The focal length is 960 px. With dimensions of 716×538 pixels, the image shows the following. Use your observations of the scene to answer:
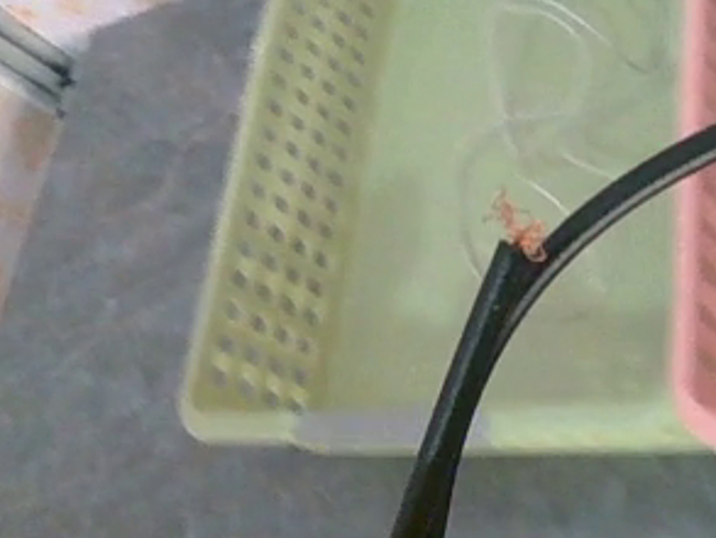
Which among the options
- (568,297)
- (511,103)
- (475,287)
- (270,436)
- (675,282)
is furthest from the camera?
(511,103)

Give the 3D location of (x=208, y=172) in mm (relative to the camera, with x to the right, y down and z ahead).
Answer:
(-90, -59, 586)

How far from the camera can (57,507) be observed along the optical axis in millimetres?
547

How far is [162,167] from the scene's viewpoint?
61.8 centimetres

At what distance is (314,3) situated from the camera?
0.486m

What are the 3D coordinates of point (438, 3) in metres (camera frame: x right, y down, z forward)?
(0.044, -0.144, 0.515)

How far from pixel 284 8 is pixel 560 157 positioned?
0.508 feet

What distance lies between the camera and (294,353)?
44.0 centimetres

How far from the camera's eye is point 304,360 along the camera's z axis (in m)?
0.443

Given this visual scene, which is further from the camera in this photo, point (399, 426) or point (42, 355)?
point (42, 355)

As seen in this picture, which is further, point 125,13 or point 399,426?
point 125,13

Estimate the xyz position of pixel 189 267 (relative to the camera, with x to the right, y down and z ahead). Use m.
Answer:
(-0.097, -0.001, 0.561)

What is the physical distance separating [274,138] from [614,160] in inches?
6.16

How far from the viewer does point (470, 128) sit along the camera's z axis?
1.525ft

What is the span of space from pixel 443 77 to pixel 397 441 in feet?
0.762

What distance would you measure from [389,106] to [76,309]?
0.248 meters

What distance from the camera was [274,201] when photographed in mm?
445

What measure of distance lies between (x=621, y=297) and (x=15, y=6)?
0.558 m

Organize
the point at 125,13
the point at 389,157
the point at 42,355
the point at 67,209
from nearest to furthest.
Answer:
the point at 389,157, the point at 42,355, the point at 67,209, the point at 125,13

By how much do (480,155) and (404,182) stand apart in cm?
4.4

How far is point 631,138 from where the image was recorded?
406 mm

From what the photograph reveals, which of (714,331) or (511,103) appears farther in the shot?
(511,103)

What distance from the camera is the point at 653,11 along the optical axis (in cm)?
42.5
